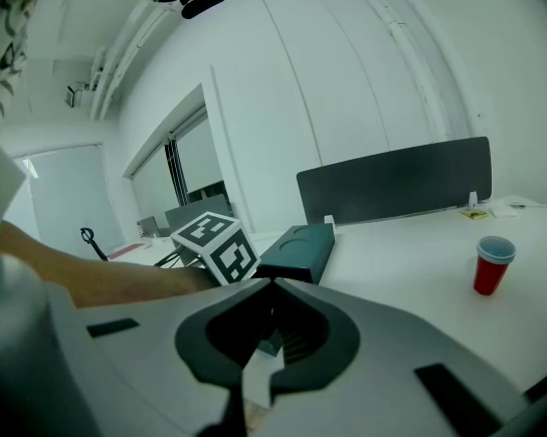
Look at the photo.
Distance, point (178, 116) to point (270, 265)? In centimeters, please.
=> About 140.6 centimeters, straight-line.
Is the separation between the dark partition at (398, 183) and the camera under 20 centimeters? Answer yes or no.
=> No.
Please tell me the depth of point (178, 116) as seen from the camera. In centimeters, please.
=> Maybe 99.4 centimeters.
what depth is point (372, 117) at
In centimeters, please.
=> Roughly 48.0 centimeters from the viewpoint.
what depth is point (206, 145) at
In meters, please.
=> 1.095 meters.
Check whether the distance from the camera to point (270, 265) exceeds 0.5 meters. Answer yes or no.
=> No.
